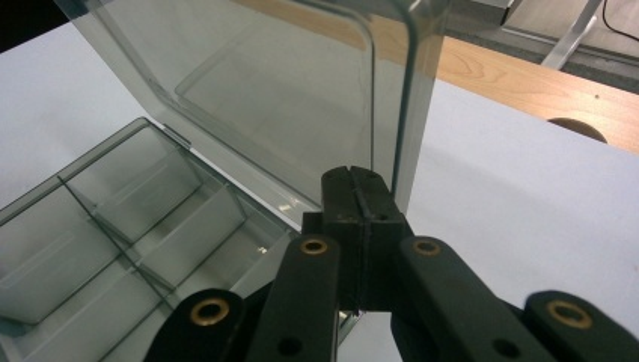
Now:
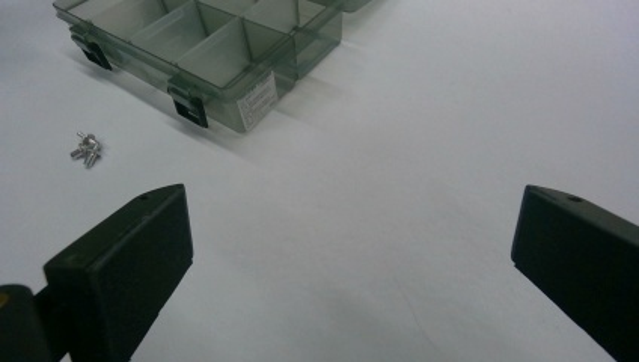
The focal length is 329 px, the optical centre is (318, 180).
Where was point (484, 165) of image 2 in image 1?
out of view
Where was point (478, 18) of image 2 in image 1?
[582, 280]
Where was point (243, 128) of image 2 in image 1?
out of view
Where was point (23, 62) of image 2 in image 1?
out of view
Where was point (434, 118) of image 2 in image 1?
out of view
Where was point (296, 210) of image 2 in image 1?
out of view
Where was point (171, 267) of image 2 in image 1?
on the gripper
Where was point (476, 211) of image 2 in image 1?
out of view
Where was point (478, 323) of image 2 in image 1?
out of view
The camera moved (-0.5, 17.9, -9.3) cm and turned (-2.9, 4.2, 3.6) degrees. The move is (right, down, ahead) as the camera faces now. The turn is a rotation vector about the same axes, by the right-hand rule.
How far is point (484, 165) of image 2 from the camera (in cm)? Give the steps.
In image 1: out of view, so can't triangulate
Estimated depth ≈ 20.2 cm
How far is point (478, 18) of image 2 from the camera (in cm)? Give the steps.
In image 1: (582, 280)
Lens distortion: small
Without the rotation = (582, 280) rotated by (2.9, -4.2, -3.6) degrees = (546, 242)
Parallax in y = 242 - 18 = 224 px
Pixels from centre = 242 - 180 = 62 px
Depth = (focal length × move down - pixels from centre × move ahead) / parallax = (329 × 17.9 - 62 × (-9.3)) / 224 = (5889.1 - (-576.6)) / 224 = 6465.7 / 224 = 28.9 cm
